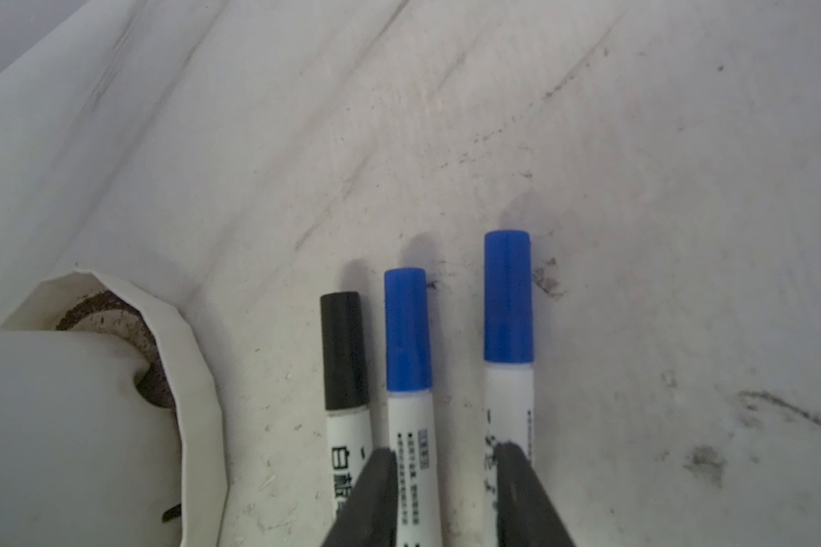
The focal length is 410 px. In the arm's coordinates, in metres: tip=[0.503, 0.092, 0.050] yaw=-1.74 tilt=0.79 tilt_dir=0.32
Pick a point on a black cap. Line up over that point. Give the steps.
Black cap: at (343, 350)
Where the gripper would land: (476, 438)
Offset right in the image ≈ -0.039 m
Offset up in the image ≈ 0.023 m
Image right, in the arm's axes = (cos(yaw), sin(yaw)) = (cos(-1.74), sin(-1.74)) = (-0.168, -0.986)
Image up, in the arm's axes = (-sin(yaw), cos(yaw)) = (0.986, -0.168)
Move = offset right × image right + offset up × image up = -0.039 × (-0.168, -0.986) + 0.023 × (0.986, -0.168) = (0.029, 0.035) m
Goal = tip + move = (0.503, 0.092) + (0.029, 0.035) = (0.532, 0.127) m
Length of the move = √(0.029² + 0.035²) = 0.045 m
Already lined up (within 0.02 m)? 0.045 ≥ 0.02, so no
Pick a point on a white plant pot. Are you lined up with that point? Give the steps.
White plant pot: at (25, 449)
Where the gripper would land: (476, 438)
Offset right in the image ≈ -0.120 m
Offset up in the image ≈ -0.003 m
Image right, in the arm's axes = (cos(yaw), sin(yaw)) = (cos(-1.74), sin(-1.74)) = (-0.168, -0.986)
Image up, in the arm's axes = (-sin(yaw), cos(yaw)) = (0.986, -0.168)
Move = offset right × image right + offset up × image up = -0.120 × (-0.168, -0.986) + (-0.003) × (0.986, -0.168) = (0.017, 0.119) m
Goal = tip + move = (0.503, 0.092) + (0.017, 0.119) = (0.520, 0.211) m
Length of the move = √(0.017² + 0.119²) = 0.120 m
Lined up (within 0.02 m)? 0.120 ≥ 0.02, so no
